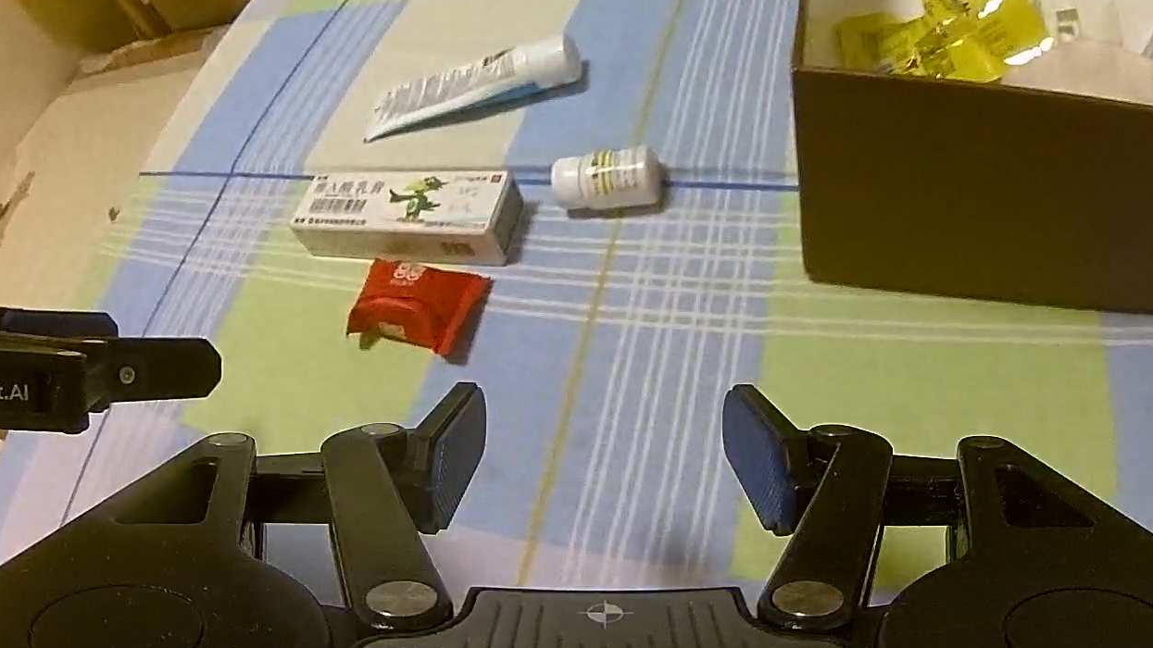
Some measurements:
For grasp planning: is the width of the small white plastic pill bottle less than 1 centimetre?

No.

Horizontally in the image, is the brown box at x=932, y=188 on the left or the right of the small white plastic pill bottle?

Right.

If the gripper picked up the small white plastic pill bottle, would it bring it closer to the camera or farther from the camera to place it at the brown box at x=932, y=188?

Closer.

